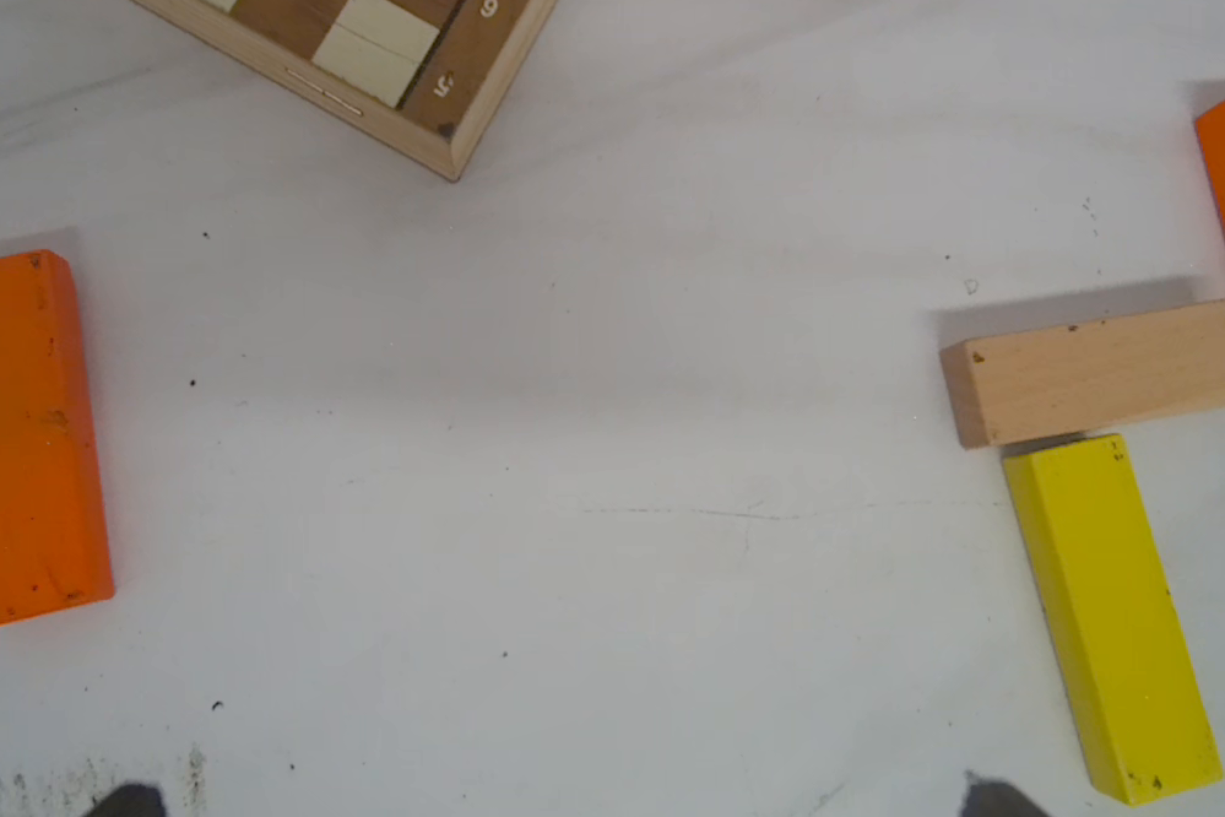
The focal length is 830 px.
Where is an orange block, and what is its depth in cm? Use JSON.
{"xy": [9, 302], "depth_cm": 21.8}
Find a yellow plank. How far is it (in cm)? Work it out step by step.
Location: (1145, 736)
Endpoints: (1052, 637), (1171, 603)
Size in pixels = √((1171 - 1052)² + (637 - 603)²) = 124 px
Actual size ≈ 3.3 cm
Depth = focal length × actual size / size in pixels = 830 × 3.3 / 124 = 22.1 cm
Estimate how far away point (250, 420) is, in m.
0.231
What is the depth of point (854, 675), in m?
0.232
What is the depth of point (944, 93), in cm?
26.7
